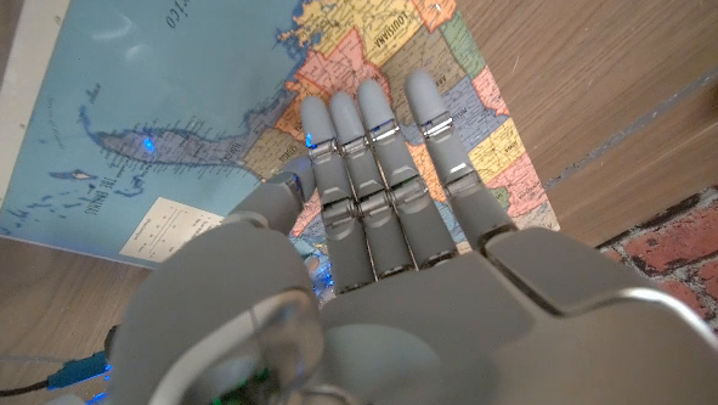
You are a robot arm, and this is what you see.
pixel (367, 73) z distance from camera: 208 millimeters
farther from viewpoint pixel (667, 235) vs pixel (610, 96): Pixel (667, 235)
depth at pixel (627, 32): 231 millimeters
